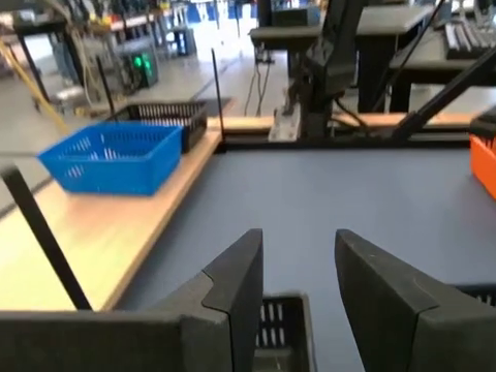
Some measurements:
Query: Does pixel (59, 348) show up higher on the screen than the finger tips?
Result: no
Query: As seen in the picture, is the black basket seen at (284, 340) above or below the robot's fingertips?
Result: below
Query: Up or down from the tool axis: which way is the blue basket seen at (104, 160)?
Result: down
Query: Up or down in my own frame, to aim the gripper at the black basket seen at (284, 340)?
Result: down
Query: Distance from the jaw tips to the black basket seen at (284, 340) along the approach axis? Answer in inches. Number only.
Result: 4.5
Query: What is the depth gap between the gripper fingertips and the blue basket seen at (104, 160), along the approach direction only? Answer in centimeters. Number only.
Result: 27.2
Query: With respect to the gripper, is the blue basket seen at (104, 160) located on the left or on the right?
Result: left
